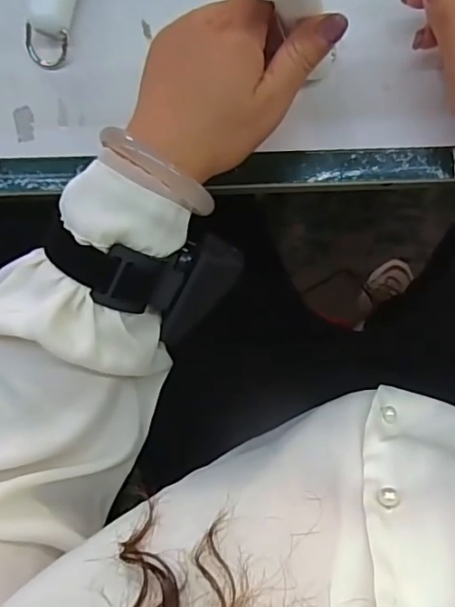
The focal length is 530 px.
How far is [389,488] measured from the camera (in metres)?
0.246

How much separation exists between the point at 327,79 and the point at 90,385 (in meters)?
0.243

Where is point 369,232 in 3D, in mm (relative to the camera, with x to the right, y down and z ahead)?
(285, -141, 1024)

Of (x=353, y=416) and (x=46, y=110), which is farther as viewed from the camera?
(x=46, y=110)

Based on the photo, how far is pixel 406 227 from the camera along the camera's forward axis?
998 mm

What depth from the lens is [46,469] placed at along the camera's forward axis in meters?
0.295

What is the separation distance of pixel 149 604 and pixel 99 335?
13.6 cm

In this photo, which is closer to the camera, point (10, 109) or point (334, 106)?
point (334, 106)

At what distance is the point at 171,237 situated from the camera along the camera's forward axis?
0.295m

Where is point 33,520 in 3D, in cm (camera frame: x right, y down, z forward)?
(-9.5, 10.9, 28.5)

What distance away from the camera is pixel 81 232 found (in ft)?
0.918

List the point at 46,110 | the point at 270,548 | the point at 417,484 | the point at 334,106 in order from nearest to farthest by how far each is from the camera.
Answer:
the point at 270,548, the point at 417,484, the point at 334,106, the point at 46,110

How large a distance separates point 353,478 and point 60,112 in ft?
0.977

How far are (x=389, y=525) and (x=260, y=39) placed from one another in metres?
0.241

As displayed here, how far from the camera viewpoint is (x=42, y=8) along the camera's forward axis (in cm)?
35.0

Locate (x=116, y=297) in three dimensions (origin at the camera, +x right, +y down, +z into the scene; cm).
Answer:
(-5.8, -0.4, 29.7)

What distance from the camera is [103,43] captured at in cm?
36.7

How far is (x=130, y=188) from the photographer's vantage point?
276mm

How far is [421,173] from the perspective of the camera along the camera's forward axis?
32.7cm

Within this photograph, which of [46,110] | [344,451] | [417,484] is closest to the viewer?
[417,484]

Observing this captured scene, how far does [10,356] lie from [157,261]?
0.312 ft

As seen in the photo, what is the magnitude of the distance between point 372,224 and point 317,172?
0.720 m

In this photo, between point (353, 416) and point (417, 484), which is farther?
point (353, 416)
